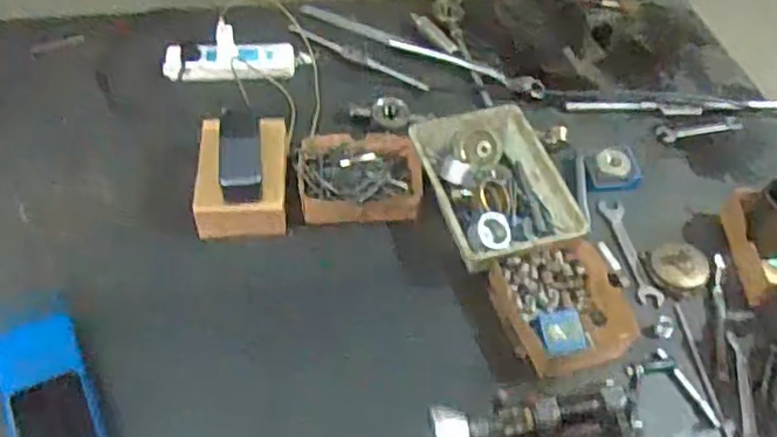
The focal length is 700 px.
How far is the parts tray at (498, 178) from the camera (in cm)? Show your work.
Edge pixels: (468, 111), (526, 251)
Physical span across the view ≈ 21.4 cm
Span in the image = √((526 − 468)² + (251 − 111)²) = 152 px
Depth = focal length × physical span ÷ span in the image = 700 × 21.4 ÷ 152 = 98.6 cm
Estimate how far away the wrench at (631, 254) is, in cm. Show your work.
Edge pixels: (605, 200), (655, 308)
Physical span across the view ≈ 16.6 cm
Span in the image = √((655 − 605)² + (308 − 200)²) = 119 px
Depth = focal length × physical span ÷ span in the image = 700 × 16.6 ÷ 119 = 97.6 cm
